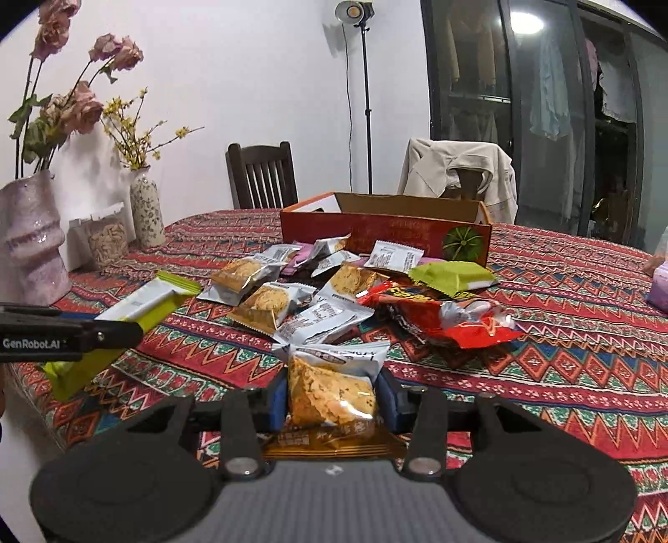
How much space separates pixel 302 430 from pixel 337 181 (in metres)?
1.825

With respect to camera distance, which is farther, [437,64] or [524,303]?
[437,64]

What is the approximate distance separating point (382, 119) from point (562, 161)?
4.801 feet

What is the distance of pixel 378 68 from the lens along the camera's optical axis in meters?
1.534

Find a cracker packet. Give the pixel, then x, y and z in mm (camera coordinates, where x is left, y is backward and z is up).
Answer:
(330, 389), at (2, -117, -34)

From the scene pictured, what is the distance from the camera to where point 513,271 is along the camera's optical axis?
0.404 meters

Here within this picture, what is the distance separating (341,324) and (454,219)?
17.37 inches

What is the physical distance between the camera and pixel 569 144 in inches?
65.72

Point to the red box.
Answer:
(384, 228)

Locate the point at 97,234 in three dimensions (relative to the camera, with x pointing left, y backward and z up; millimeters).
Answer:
(493, -494, 139)

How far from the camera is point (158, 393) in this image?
21.6 cm

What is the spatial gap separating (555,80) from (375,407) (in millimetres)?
2811

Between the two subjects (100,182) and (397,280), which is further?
(100,182)

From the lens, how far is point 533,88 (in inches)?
62.20

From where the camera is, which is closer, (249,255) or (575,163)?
(249,255)

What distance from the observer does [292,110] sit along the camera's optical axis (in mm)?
1250

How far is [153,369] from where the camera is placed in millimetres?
243

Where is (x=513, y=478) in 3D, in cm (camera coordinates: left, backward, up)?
(-3.5, -4.6, -3.5)

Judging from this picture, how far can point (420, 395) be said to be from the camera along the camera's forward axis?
93 mm
